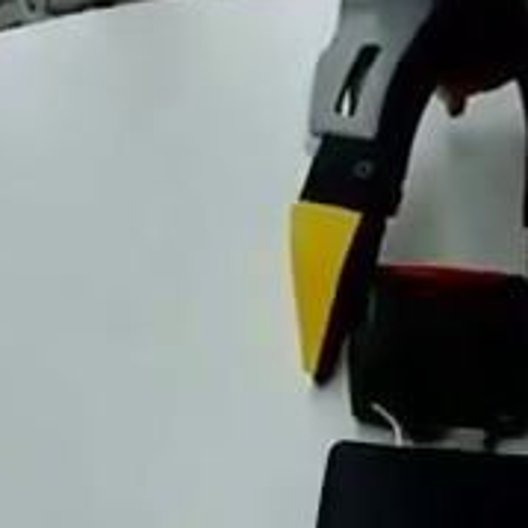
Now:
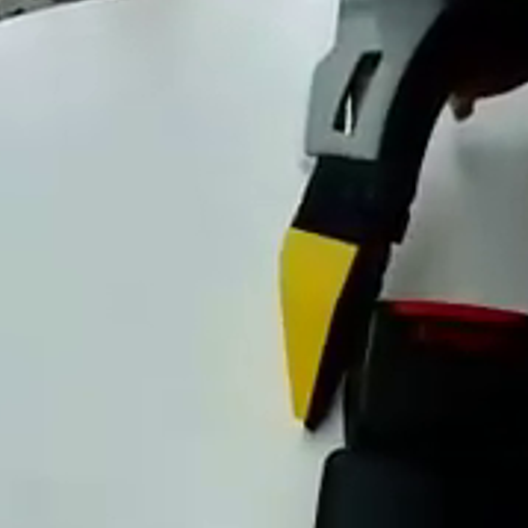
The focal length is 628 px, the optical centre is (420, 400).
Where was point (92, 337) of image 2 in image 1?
[91, 341]
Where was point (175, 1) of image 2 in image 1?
[172, 13]
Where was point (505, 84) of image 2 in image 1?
[492, 81]
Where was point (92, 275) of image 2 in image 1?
[91, 280]
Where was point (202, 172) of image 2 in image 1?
[199, 180]
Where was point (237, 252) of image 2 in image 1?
[234, 257]
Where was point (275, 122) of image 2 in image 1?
[272, 131]
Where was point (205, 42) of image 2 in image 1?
[201, 53]
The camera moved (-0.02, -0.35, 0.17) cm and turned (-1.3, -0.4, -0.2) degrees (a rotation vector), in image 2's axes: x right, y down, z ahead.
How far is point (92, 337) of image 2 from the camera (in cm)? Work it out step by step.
In image 1: (91, 341)
Lens distortion: too large to triangulate
Depth ≈ 17.5 cm
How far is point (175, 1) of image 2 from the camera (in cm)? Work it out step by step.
In image 1: (172, 13)
Lens distortion: too large to triangulate
Depth ≈ 43.4 cm
